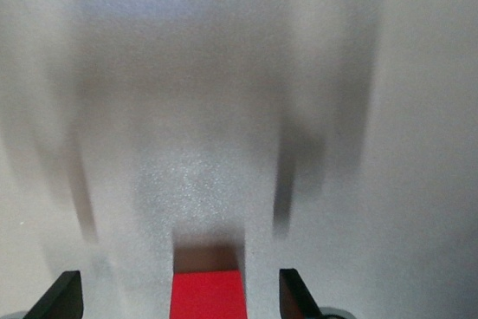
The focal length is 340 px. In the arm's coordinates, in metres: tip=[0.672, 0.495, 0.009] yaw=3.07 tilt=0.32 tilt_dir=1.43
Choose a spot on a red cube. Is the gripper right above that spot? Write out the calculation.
Red cube: pixel (208, 308)
Where the gripper would land: (180, 275)
Error right in the picture ≈ 0.013 m
Error up in the picture ≈ -0.003 m
Picture right, in the arm's axes = (cos(yaw), sin(yaw)) = (cos(3.07), sin(3.07)) = (-0.997, 0.072)
Picture up, in the arm's axes = (-sin(yaw), cos(yaw)) = (-0.072, -0.997)
Move = error right × picture right + error up × picture up = 0.013 × (-0.997, 0.072) + (-0.003) × (-0.072, -0.997) = (-0.013, 0.004) m
Target = tip + move = (0.672, 0.495) + (-0.013, 0.004) = (0.659, 0.499) m
Distance to move = √((-0.013)² + 0.004²) = 0.014 m
Lined up (within 0.02 m)? 0.014 < 0.02, so yes
